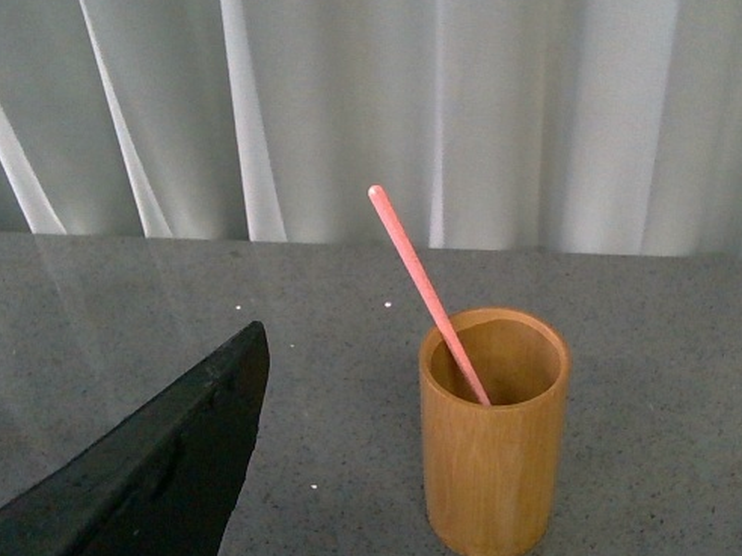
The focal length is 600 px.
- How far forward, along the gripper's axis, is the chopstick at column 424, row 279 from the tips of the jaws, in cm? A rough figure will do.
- ~19 cm.
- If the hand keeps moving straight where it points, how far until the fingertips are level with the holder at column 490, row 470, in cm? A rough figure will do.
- ~12 cm.
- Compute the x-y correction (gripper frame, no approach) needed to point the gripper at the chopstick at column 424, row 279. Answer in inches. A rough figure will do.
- Left by 1 in; down by 5 in.
